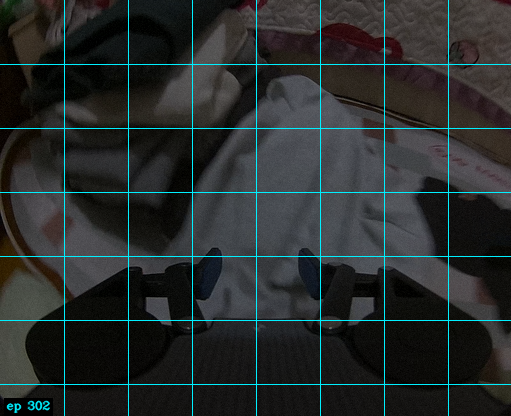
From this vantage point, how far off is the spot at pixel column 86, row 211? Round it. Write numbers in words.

twenty-eight centimetres

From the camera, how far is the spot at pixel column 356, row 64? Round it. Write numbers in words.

thirty-nine centimetres

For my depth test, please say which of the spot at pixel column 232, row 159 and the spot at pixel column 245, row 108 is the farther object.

the spot at pixel column 245, row 108

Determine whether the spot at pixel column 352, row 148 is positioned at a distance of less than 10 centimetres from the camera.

no

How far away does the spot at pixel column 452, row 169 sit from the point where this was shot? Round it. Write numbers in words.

thirty-three centimetres

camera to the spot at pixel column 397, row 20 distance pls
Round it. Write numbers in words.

twenty-nine centimetres

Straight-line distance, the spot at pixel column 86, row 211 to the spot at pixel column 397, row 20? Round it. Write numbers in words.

sixty-two centimetres

